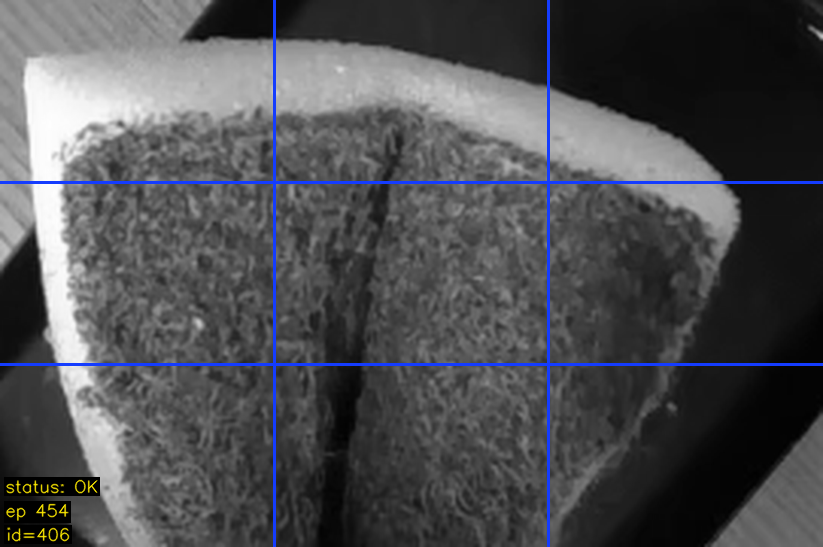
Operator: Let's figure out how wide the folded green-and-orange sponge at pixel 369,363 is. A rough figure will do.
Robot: 48 mm.
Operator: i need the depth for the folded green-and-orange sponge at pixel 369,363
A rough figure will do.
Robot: 75 mm.
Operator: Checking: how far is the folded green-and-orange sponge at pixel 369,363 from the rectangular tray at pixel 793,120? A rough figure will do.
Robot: 254 mm.
